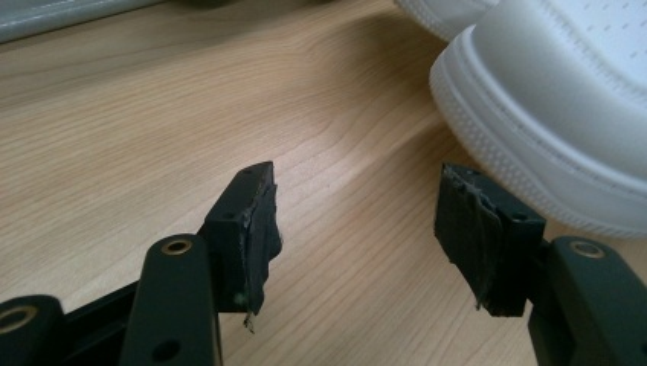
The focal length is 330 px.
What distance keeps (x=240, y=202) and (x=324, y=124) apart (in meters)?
0.12

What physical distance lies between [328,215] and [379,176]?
40 millimetres

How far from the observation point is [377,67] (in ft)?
0.73

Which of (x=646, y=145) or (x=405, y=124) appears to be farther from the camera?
(x=405, y=124)

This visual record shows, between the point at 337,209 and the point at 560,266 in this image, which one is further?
the point at 337,209

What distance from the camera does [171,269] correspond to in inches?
2.46

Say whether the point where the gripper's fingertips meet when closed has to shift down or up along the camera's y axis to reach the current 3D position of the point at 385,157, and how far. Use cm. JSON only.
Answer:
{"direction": "up", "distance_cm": 2.2}

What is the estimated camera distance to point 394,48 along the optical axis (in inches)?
9.28

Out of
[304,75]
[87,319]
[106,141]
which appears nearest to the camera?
[87,319]

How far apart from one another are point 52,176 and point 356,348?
0.14 metres

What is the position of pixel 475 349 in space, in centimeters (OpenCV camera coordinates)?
(7.3, 8.0, 15.7)

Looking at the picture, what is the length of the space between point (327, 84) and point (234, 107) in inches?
2.34

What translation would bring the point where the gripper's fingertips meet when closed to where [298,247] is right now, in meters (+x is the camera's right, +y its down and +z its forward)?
(-0.021, 0.022, 0.039)

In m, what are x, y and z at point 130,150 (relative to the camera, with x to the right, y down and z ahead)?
(-0.087, -0.015, 0.147)

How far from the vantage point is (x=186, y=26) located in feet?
0.61

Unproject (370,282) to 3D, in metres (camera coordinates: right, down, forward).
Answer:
(0.022, 0.047, 0.155)

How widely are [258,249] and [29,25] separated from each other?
0.16m

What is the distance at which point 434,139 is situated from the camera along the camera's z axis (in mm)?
209

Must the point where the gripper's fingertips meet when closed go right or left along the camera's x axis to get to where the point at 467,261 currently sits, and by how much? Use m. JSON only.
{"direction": "right", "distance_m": 0.026}

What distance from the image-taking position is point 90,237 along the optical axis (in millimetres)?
128

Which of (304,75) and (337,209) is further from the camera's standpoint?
(304,75)

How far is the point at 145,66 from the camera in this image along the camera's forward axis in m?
0.17

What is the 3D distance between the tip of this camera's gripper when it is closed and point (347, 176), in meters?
0.07

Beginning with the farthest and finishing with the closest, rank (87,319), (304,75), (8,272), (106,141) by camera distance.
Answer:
(304,75) > (106,141) > (8,272) > (87,319)

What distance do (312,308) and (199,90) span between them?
122 mm

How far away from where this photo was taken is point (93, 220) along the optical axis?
0.13m

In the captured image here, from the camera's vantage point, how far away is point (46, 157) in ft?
0.45
